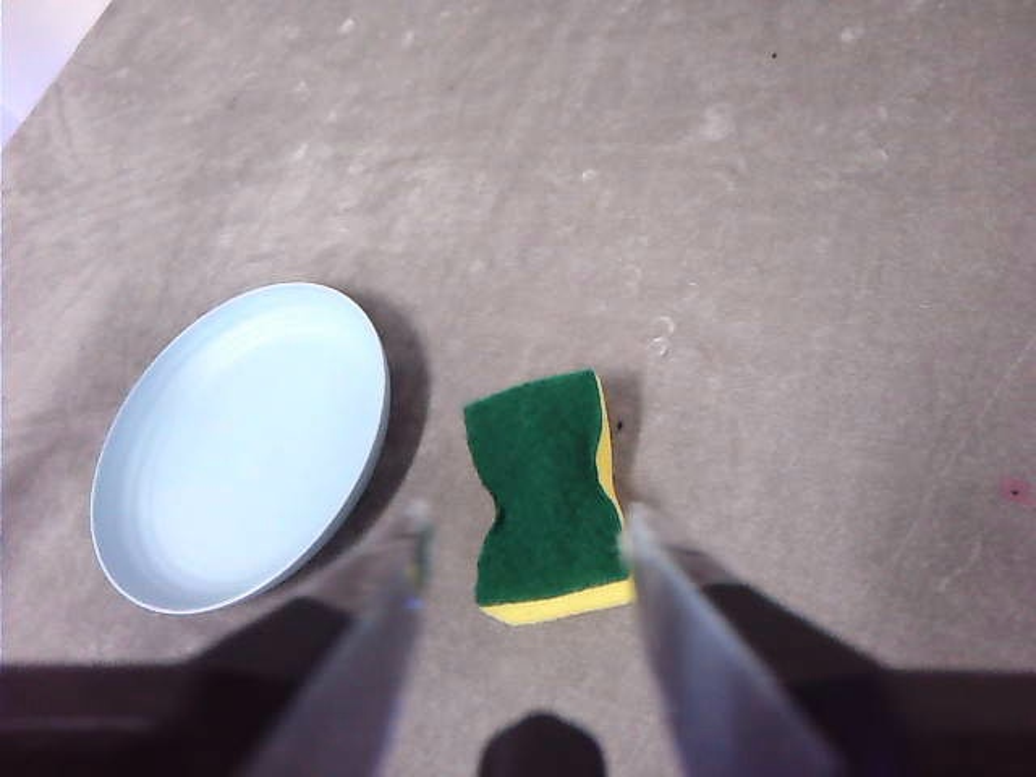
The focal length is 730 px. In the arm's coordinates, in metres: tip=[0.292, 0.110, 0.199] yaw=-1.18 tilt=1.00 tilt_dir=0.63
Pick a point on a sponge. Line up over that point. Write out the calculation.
Sponge: at (552, 565)
Where the gripper would land: (695, 711)
Error right in the picture ≈ -0.044 m
Error up in the picture ≈ 0.050 m
Picture right, in the arm's axes = (cos(yaw), sin(yaw)) = (cos(-1.18), sin(-1.18)) = (0.381, -0.925)
Picture up, in the arm's axes = (-sin(yaw), cos(yaw)) = (0.925, 0.381)
Move = error right × picture right + error up × picture up = -0.044 × (0.381, -0.925) + 0.050 × (0.925, 0.381) = (0.029, 0.060) m
Goal = tip + move = (0.292, 0.110) + (0.029, 0.060) = (0.321, 0.170) m
Distance to move = √(0.029² + 0.060²) = 0.067 m
Lined up before the move (within 0.02 m)? 0.067 ≥ 0.02, so no
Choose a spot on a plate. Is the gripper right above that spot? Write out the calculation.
Plate: at (238, 454)
Where the gripper would land: (695, 711)
Error right in the picture ≈ -0.246 m
Error up in the picture ≈ 0.151 m
Picture right, in the arm's axes = (cos(yaw), sin(yaw)) = (cos(-1.18), sin(-1.18)) = (0.381, -0.925)
Picture up, in the arm's axes = (-sin(yaw), cos(yaw)) = (0.925, 0.381)
Move = error right × picture right + error up × picture up = -0.246 × (0.381, -0.925) + 0.151 × (0.925, 0.381) = (0.046, 0.285) m
Goal = tip + move = (0.292, 0.110) + (0.046, 0.285) = (0.338, 0.395) m
Distance to move = √(0.046² + 0.285²) = 0.289 m
Lined up (within 0.02 m)? 0.289 ≥ 0.02, so no
